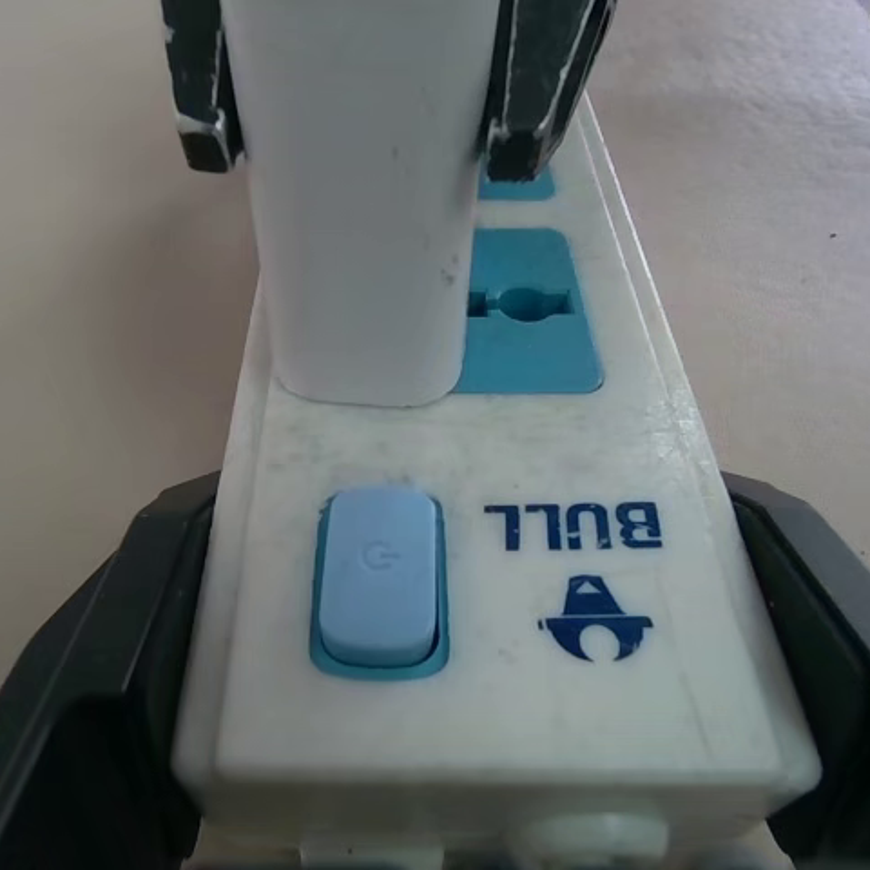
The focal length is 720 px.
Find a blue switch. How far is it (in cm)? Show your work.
Pixel: (377, 584)
Opposite edges: (379, 486), (379, 667)
Apparent size = 667 - 486 = 181 px
Actual size ≈ 1.9 cm
Distance = focal length × actual size / apparent size = 720 × 1.9 / 181 = 7.6 cm
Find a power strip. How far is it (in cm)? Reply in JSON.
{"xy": [490, 600], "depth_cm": 7.1}
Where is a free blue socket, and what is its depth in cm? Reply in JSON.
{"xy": [530, 312], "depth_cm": 10.3}
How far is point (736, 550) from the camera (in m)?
0.074
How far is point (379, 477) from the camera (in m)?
0.081
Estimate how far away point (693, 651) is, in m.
0.068
